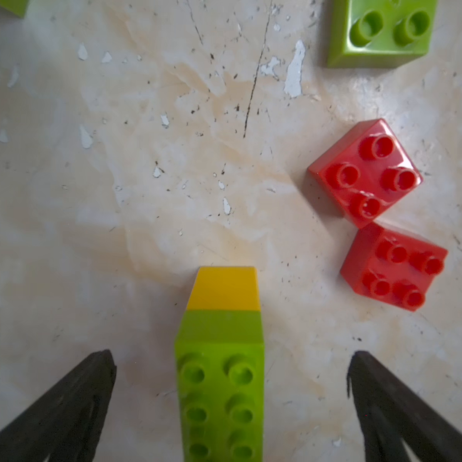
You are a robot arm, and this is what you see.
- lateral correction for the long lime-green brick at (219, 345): Left 0.2 cm.
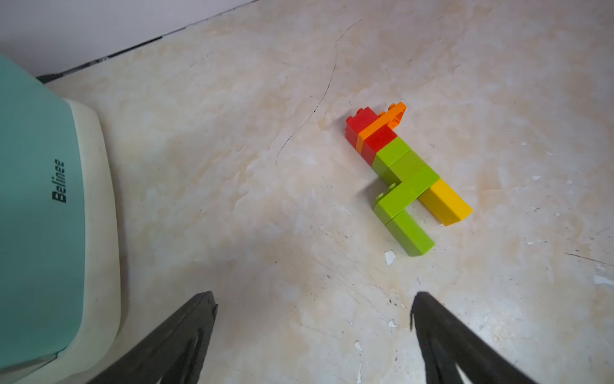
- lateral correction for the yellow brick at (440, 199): Right 12.5 cm.
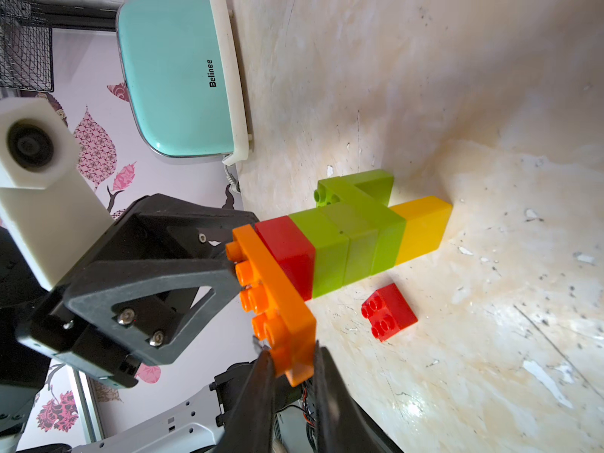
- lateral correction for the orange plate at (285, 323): Left 0.3 cm.
